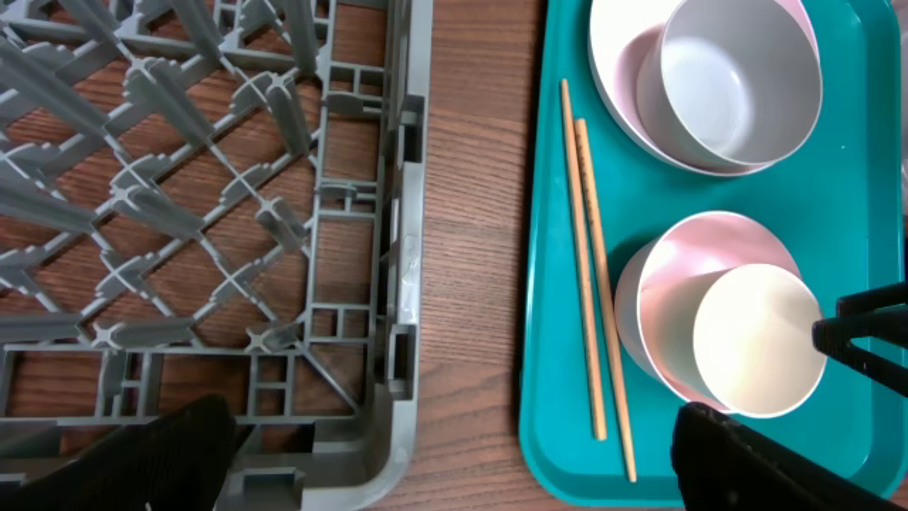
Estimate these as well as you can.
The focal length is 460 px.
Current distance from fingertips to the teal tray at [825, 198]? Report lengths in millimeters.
About 402 millimeters
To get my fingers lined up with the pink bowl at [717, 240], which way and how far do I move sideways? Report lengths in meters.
Right: 0.169 meters
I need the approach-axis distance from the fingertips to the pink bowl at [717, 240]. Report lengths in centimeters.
About 19.9 centimeters
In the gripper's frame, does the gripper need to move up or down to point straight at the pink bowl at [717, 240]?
Down
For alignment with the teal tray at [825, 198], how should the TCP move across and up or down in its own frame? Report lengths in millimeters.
Right: 291 millimeters; down: 44 millimeters
